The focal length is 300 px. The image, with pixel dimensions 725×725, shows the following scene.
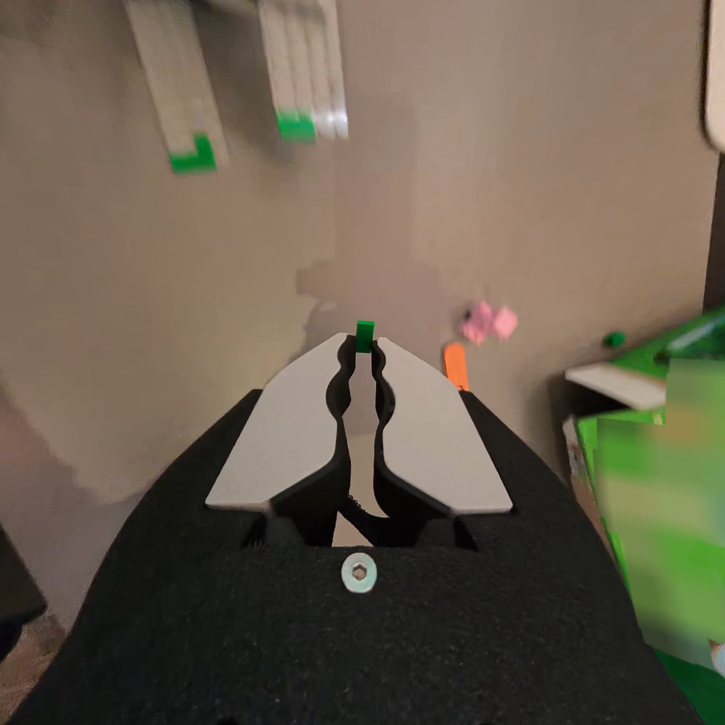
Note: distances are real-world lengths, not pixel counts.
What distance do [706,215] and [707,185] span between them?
0.021 meters

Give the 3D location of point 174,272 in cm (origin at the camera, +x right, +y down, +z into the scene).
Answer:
(-12.0, -5.7, 19.4)

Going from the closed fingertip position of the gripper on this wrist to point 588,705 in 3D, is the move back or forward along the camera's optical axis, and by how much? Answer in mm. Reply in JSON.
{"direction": "back", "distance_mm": 106}

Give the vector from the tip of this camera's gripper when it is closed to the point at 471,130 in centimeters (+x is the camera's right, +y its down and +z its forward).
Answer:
(7.1, -14.2, 5.5)

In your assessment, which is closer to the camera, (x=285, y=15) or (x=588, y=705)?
(x=588, y=705)

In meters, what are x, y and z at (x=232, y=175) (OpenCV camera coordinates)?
(-0.079, -0.114, 0.186)

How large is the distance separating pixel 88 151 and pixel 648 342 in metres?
0.412

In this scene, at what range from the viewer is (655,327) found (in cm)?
25.2

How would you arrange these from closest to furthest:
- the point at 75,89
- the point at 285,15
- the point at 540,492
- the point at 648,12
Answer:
the point at 540,492 → the point at 285,15 → the point at 75,89 → the point at 648,12

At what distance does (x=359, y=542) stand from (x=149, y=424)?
18.9 centimetres

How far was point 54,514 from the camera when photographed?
21.8 cm

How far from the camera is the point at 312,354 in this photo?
0.367ft

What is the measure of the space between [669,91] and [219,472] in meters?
0.352

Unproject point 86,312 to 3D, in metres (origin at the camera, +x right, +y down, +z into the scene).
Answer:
(-0.174, -0.032, 0.192)

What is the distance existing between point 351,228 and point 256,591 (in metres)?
0.199

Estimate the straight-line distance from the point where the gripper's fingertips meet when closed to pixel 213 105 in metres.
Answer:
0.164

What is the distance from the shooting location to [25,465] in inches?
8.15

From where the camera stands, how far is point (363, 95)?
186mm

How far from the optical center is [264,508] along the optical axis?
0.062 meters

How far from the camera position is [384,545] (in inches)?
8.62

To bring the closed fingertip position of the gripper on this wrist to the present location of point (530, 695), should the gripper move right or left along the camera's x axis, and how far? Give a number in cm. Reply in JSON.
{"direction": "right", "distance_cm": 2.1}

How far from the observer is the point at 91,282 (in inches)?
7.41

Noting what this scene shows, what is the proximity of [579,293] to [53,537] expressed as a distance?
433mm

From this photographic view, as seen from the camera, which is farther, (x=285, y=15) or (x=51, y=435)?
(x=51, y=435)

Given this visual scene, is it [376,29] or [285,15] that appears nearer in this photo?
[285,15]

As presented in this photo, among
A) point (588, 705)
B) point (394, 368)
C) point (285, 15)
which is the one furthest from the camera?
point (285, 15)

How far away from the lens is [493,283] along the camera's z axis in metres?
0.225
